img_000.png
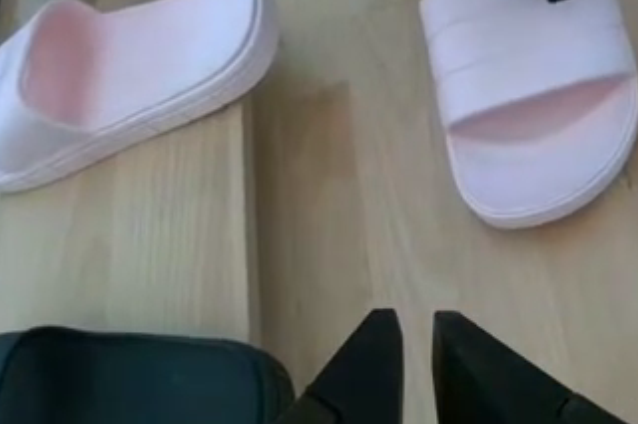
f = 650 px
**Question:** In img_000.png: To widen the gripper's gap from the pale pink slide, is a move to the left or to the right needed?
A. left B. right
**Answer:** B

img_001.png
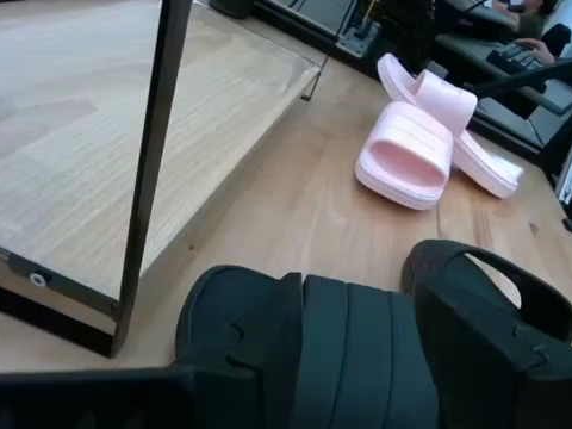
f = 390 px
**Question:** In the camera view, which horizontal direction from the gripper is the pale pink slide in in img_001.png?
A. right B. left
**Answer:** A

